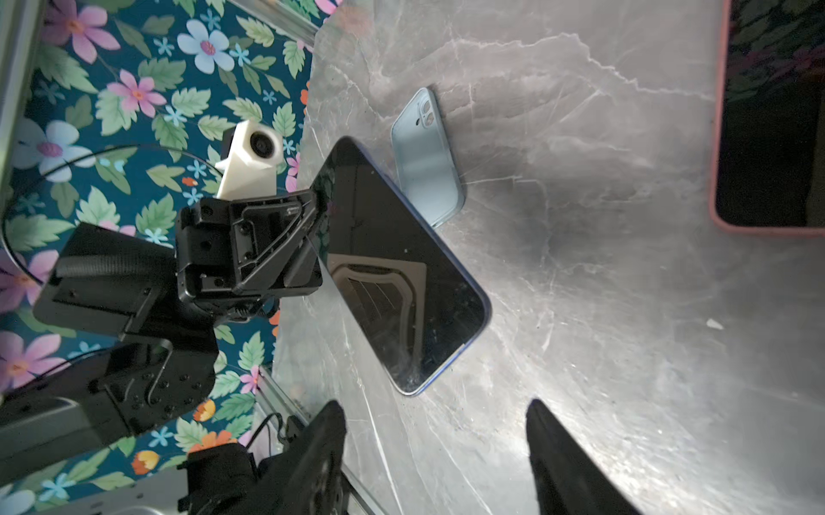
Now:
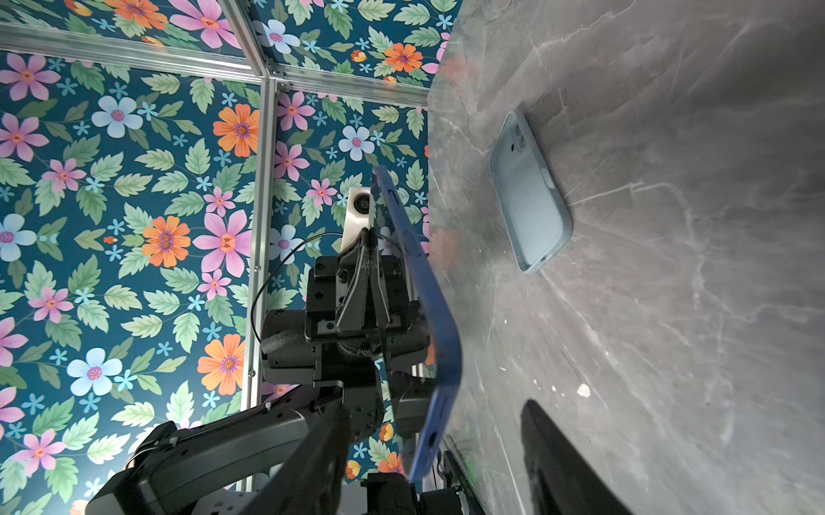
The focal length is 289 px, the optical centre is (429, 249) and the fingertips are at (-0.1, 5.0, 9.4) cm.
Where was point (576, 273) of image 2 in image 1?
[460, 239]
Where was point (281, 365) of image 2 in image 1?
[75, 300]
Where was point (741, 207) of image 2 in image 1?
[575, 203]
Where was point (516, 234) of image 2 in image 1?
[411, 201]
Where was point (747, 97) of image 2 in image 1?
[591, 136]
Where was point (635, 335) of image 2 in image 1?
[499, 286]
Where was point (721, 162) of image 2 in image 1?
[569, 173]
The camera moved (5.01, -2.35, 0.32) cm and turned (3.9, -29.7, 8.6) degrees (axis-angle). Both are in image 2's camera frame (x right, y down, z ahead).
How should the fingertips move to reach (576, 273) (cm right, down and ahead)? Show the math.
Same point in image 1: (460, 239)
Lens distortion: small
Corrected for the turn = (460, 239) rotated by (-3.9, 29.7, -8.6) degrees = (636, 240)
Disparity in x = 636 - 576 = 60 px
Pixels from centre = 636 - 429 = 207 px
Depth = (focal length · move right - pixels from centre · move ahead) / disparity = (289 · 5.01 - 207 · 0.32) / 60 = (1447.89 - 66.24) / 60 = 1381.65 / 60 = 23.0 cm
Right of the camera = (x - centre x) · depth / focal length = (576 - 429) · 23.0 / 289 = 11.7 cm
Down from the camera = (y - centre y) · depth / focal length = (273 - 249) · 23.0 / 289 = 1.9 cm
From the fingertips = (right, down, depth) - fingertips = (11.7, 1.9, 23.0) - (-0.1, 5.0, 9.4) = (11.8, -3.1, 13.6) cm
Would the fingertips close on that exact spot? no
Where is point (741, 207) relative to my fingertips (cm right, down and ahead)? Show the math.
Same point in image 1: (575, 203)
Lens distortion: small
Corrected for the turn = (575, 203) rotated by (-3.9, 29.7, -8.6) degrees = (843, 153)
Disparity in x = 843 - 741 = 102 px
Pixels from centre = 843 - 429 = 414 px
Depth = (focal length · move right - pixels from centre · move ahead) / disparity = (289 · 5.01 - 414 · 0.32) / 102 = (1447.89 - 132.48) / 102 = 1315.41 / 102 = 12.9 cm
Right of the camera ≈ 13.9 cm
Down from the camera ≈ -1.7 cm
From the fingertips = (right, down, depth) - fingertips = (13.9, -1.7, 12.9) - (-0.1, 5.0, 9.4) = (14.0, -6.7, 3.5) cm
Would the fingertips close on that exact spot? no
